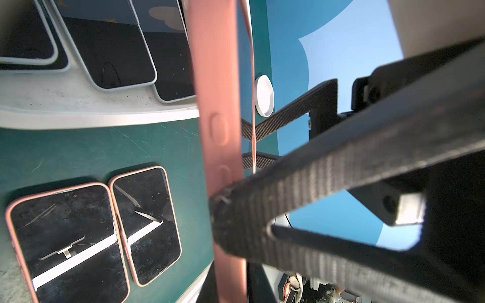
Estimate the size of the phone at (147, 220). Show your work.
Real span ≈ 15.5 cm
Opposite edges: (135, 170), (160, 274)
Span in the image = √((160 − 135)² + (274 − 170)²) = 107 px
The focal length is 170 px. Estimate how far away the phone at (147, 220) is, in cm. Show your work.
Distance from the camera = focal length × real span ÷ span in the image = 170 × 15.5 ÷ 107 = 24.6 cm
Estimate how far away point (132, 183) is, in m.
0.222
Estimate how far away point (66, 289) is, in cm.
17.3
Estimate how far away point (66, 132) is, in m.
0.172
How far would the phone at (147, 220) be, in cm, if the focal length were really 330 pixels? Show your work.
Distance from the camera = focal length × real span ÷ span in the image = 330 × 15.5 ÷ 107 = 47.8 cm
